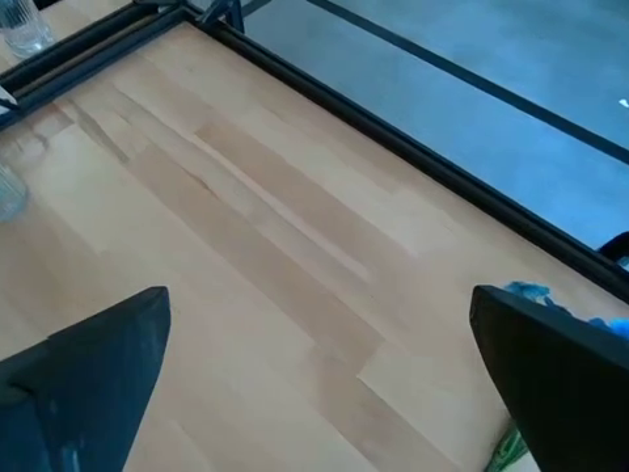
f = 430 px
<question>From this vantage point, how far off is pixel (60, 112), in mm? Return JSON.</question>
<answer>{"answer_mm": 557}</answer>
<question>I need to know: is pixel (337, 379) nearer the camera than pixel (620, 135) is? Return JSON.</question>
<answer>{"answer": true}</answer>
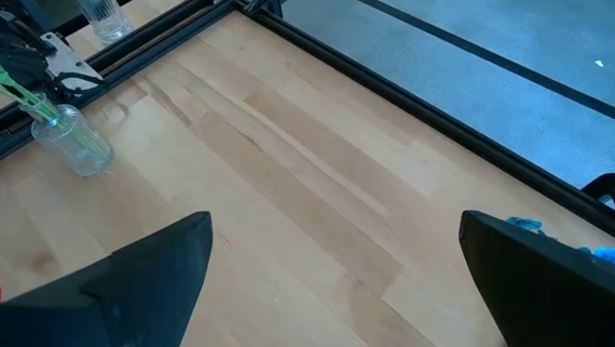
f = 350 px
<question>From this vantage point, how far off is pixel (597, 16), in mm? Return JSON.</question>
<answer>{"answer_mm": 1881}</answer>
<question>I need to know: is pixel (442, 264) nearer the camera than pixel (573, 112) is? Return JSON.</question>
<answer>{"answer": true}</answer>
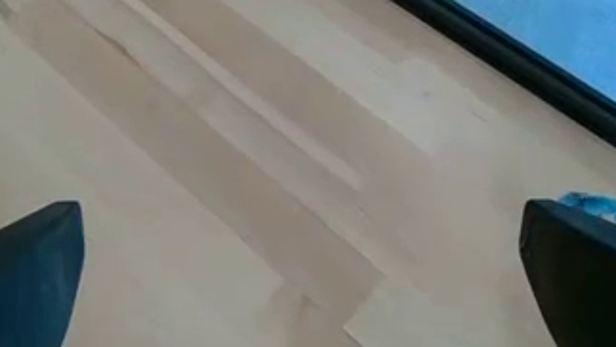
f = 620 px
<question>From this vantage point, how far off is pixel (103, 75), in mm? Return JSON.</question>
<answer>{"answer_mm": 479}</answer>
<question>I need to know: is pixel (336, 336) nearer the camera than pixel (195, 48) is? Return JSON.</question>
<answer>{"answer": true}</answer>
